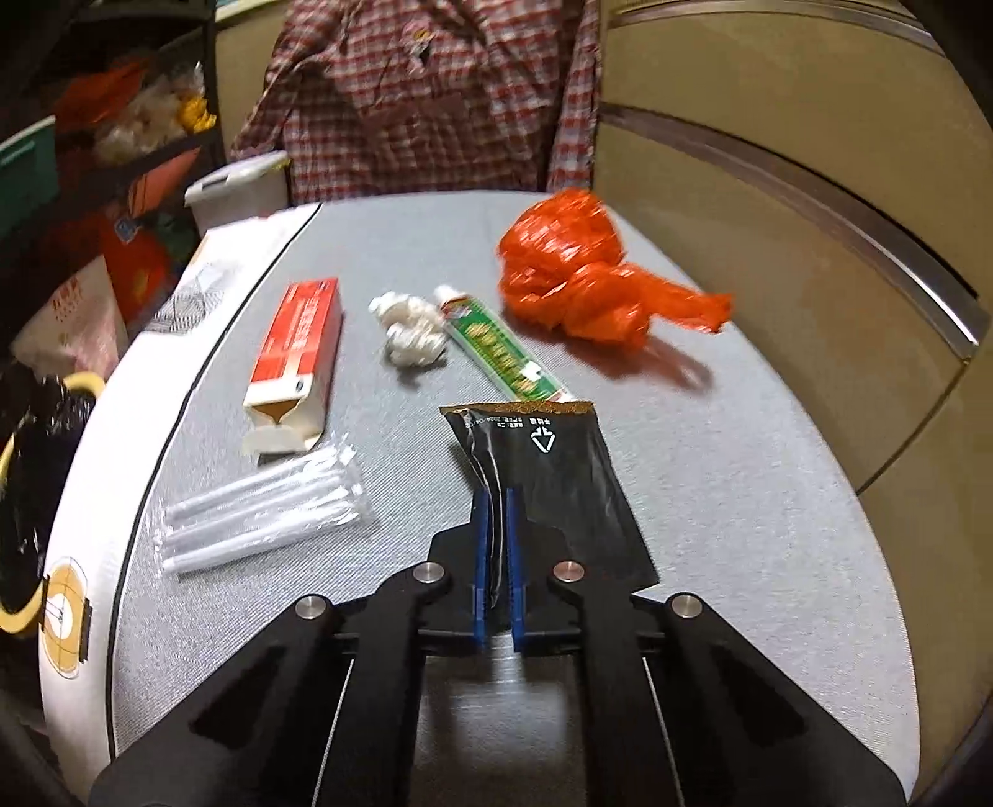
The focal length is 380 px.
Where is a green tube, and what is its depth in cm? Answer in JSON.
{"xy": [503, 347], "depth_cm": 20.4}
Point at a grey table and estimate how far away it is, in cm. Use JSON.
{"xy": [745, 496], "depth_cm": 15.2}
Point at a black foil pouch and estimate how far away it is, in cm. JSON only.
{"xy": [552, 459], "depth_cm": 14.1}
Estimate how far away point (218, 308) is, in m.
0.227
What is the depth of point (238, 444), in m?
0.155
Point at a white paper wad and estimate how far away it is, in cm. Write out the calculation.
Pixel: (409, 326)
Endpoints: (399, 294), (426, 366)
Size in the image = √((426 - 399)² + (366 - 294)²) = 77 px
Physical size ≈ 4.0 cm
Depth = focal length × physical size / size in the image = 380 × 4.0 / 77 = 19.7 cm
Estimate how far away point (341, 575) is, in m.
0.121
